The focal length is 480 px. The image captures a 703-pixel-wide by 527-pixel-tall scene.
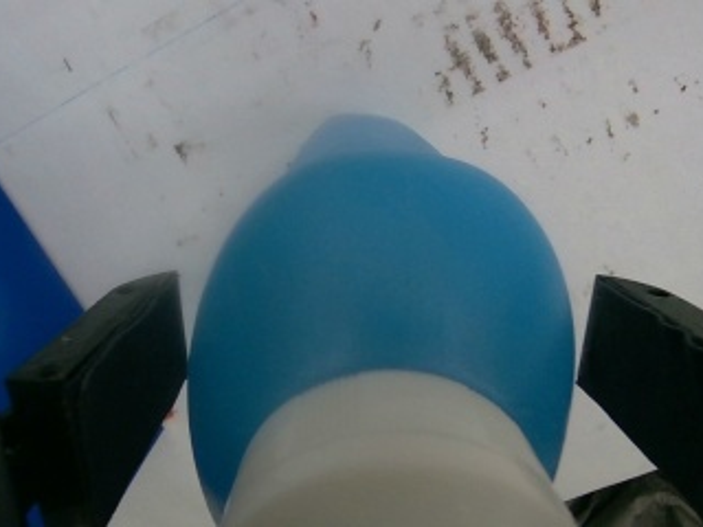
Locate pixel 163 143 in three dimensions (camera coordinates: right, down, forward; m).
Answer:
(-0.083, -0.053, 0.207)

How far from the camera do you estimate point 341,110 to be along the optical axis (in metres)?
0.20

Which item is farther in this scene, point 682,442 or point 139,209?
point 139,209

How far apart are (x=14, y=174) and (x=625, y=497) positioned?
1.614 ft

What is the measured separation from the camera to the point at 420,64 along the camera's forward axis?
0.654 feet

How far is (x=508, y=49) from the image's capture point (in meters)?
0.20

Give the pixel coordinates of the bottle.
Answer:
(385, 330)

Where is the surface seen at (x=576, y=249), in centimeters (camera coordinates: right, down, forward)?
(10.4, -0.7, 22.4)

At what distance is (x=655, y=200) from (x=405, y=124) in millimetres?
119

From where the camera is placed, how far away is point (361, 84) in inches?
7.92

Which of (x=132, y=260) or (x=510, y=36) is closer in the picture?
(x=510, y=36)

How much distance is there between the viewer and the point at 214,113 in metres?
0.20

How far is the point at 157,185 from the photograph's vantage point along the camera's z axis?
21.2 centimetres

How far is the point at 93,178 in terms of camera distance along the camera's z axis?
21.1 cm

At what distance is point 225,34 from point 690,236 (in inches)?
8.88

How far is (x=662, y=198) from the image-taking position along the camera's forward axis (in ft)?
0.71

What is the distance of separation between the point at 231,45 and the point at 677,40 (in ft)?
0.60

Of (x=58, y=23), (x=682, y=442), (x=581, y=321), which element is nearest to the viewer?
(x=682, y=442)
